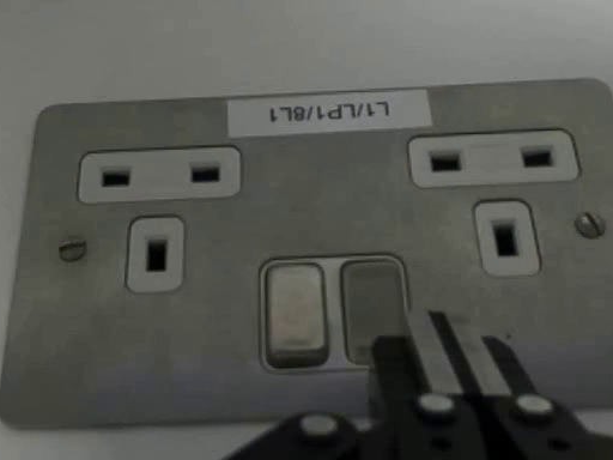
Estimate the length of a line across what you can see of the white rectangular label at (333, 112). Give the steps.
Actual size ≈ 5.1 cm
Edges: (228, 118), (430, 108)
Size in pixels = √((430 - 228)² + (118 - 108)²) = 202 px
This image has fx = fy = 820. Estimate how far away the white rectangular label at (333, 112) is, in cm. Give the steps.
Depth = focal length × actual size / size in pixels = 820 × 5.1 / 202 = 20.7 cm
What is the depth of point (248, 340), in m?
0.181
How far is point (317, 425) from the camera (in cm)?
12.0
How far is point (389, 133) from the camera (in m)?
0.205
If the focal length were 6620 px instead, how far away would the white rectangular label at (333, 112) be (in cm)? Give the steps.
Depth = focal length × actual size / size in pixels = 6620 × 5.1 / 202 = 167.1 cm
